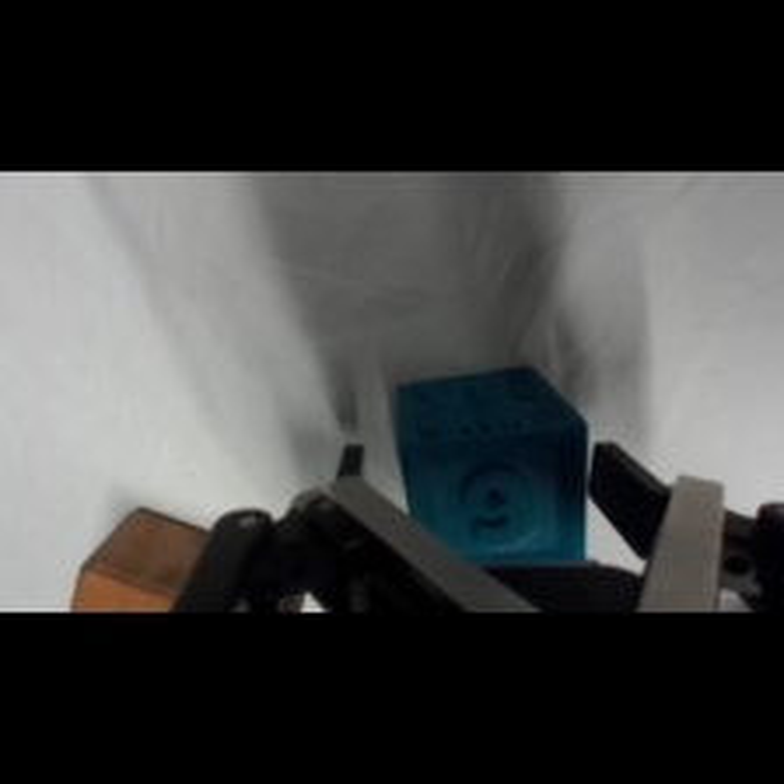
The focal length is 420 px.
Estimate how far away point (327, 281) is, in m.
0.158
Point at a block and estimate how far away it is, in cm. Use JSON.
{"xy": [127, 565], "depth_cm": 16.9}
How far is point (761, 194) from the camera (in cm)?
14.6
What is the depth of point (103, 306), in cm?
16.2
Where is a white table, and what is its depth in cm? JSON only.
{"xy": [159, 334], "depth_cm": 16.5}
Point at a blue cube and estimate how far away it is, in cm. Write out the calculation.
Position in the image: (488, 470)
Endpoints: (400, 465), (586, 465)
Size in the image = 586 - 400 = 186 px
Real size ≈ 5.8 cm
Depth = focal length × real size / size in the image = 420 × 5.8 / 186 = 13.1 cm
